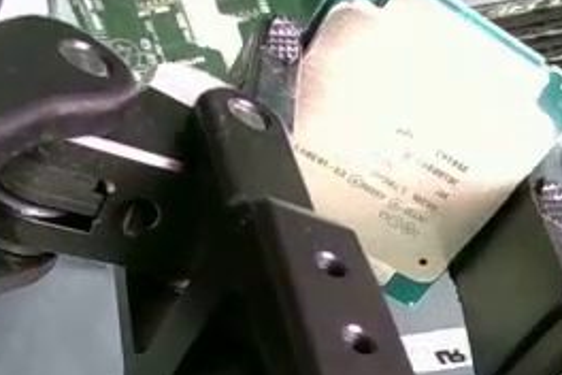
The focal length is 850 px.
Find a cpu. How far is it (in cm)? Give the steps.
Pixel: (431, 128)
Edges: (306, 30), (503, 203)
Size in the image = √((503 - 306)² + (203 - 30)²) = 262 px
True size ≈ 4.7 cm
Depth = focal length × true size / size in the image = 850 × 4.7 / 262 = 15.2 cm
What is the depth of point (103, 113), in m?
0.103
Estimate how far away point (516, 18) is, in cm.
29.4
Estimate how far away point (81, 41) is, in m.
0.109
